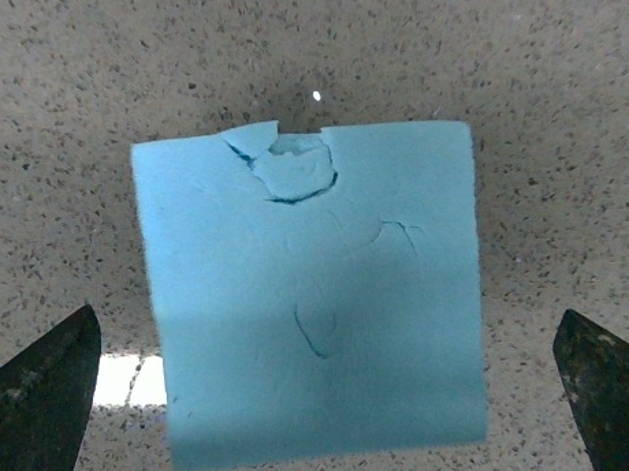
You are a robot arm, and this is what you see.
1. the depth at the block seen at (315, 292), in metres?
0.093 metres.
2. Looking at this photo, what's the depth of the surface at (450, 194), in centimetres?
9.7 centimetres.
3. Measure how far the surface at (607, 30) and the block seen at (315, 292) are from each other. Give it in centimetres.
20.8 centimetres.
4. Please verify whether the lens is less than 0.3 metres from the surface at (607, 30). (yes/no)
Yes.
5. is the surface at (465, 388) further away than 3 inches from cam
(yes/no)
Yes.
